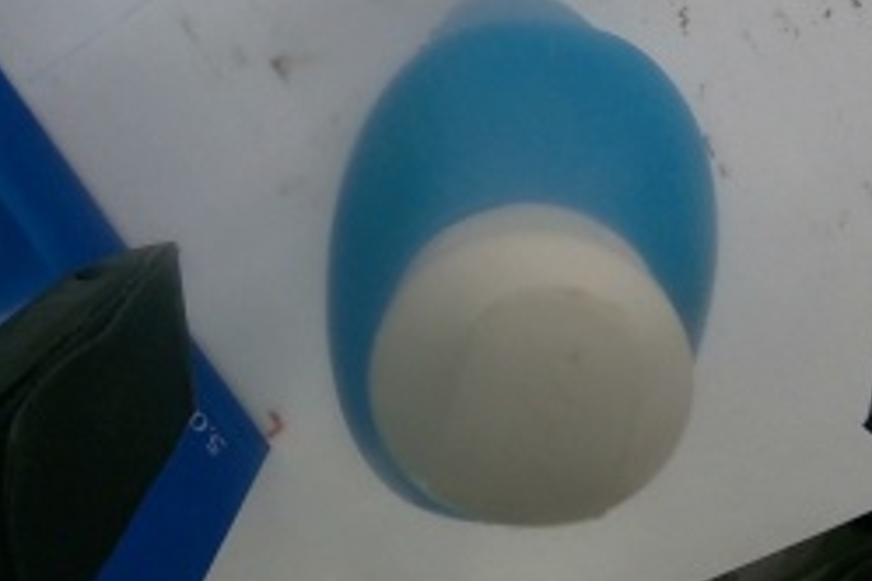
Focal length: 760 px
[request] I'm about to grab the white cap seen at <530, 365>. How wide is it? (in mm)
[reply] 31 mm
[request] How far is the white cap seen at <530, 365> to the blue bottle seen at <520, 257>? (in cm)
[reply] 1.0 cm
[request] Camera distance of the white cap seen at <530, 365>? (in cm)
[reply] 6.9 cm
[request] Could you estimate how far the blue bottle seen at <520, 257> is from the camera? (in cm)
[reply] 7.1 cm
